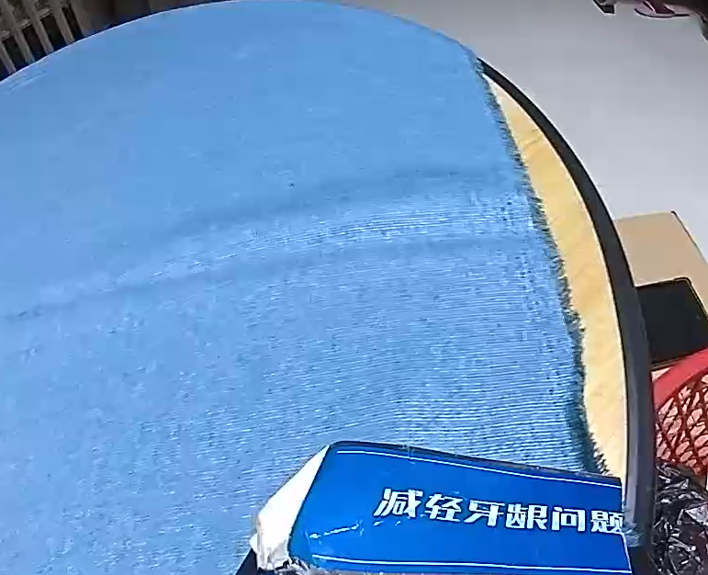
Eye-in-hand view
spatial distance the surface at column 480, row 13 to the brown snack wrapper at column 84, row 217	Not in the image
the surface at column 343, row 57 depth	38.4 centimeters
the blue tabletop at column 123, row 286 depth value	27.1 centimeters
